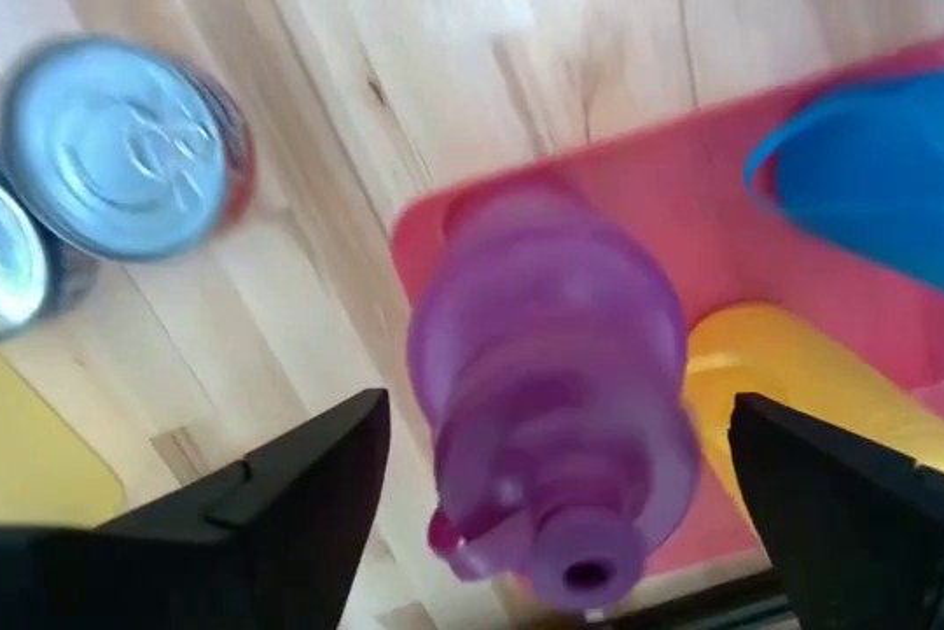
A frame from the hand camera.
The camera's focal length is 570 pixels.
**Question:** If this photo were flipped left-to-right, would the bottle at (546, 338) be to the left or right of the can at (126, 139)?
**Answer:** left

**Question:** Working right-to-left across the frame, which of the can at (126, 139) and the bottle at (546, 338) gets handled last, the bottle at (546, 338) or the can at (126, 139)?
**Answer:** the can

